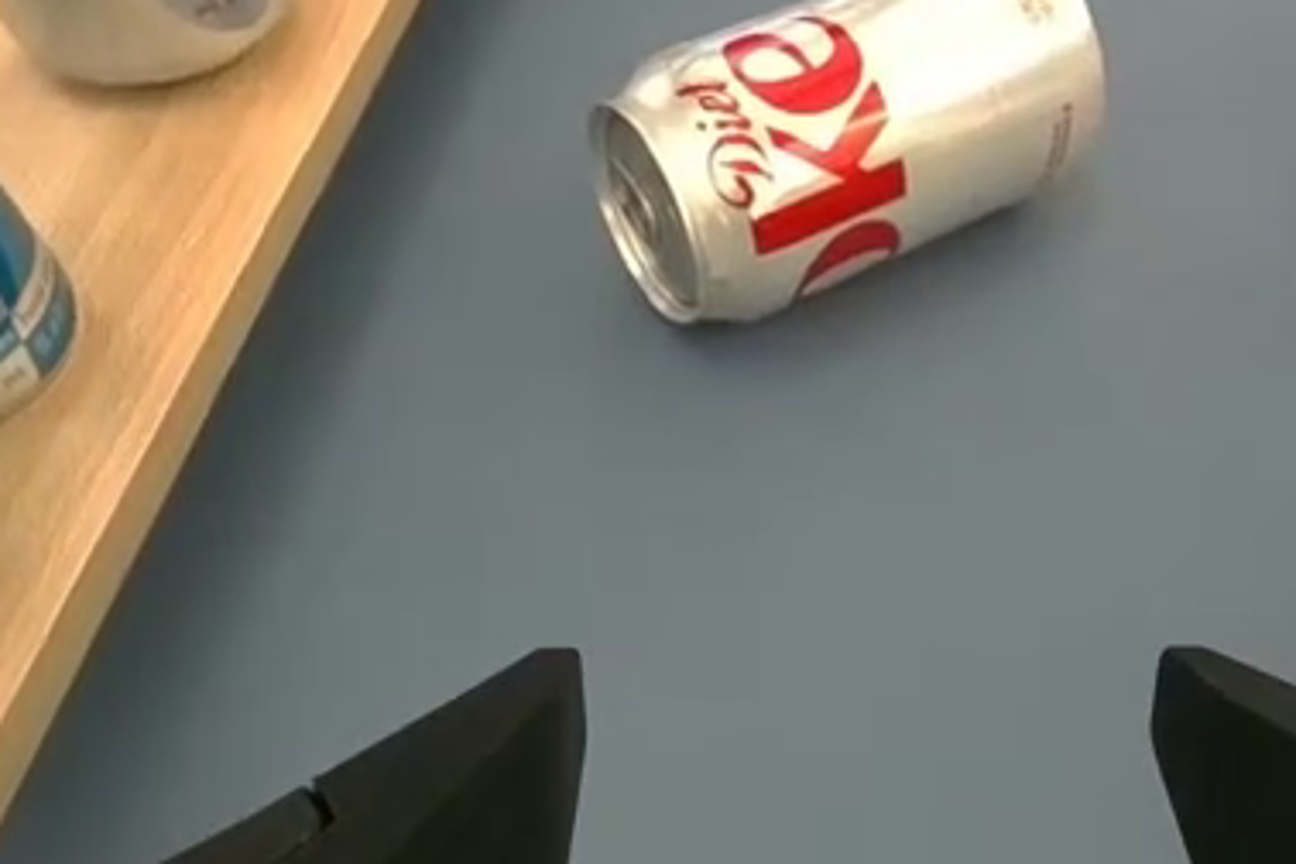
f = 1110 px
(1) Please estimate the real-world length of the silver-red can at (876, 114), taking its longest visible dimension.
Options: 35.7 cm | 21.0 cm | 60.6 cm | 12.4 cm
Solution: 12.4 cm
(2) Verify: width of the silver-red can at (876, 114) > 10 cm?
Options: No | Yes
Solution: No
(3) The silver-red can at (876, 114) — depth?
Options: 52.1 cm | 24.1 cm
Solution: 24.1 cm
